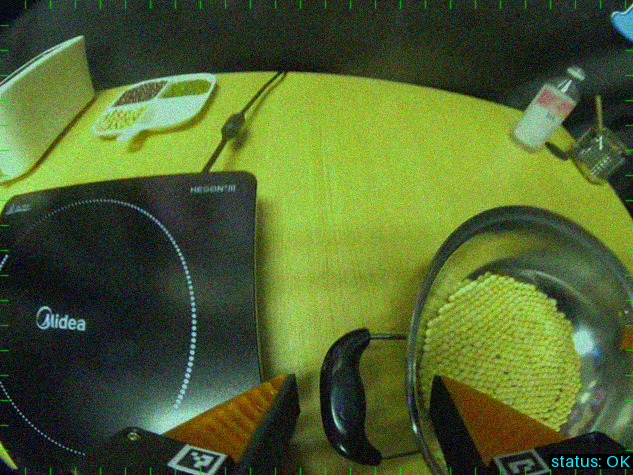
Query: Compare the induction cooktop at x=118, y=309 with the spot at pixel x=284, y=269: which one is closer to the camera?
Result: induction cooktop at x=118, y=309
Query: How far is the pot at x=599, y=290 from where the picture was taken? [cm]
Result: 18.0
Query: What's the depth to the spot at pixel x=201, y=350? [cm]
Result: 15.6
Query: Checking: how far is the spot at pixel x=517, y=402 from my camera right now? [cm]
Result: 16.1
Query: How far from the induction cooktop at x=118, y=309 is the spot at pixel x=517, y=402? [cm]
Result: 29.0
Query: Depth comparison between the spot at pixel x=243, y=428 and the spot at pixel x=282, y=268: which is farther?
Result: spot at pixel x=282, y=268
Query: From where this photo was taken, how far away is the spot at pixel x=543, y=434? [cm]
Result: 6.3
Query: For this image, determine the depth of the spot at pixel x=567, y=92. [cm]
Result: 27.1
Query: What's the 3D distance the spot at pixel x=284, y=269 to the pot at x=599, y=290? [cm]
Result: 27.6
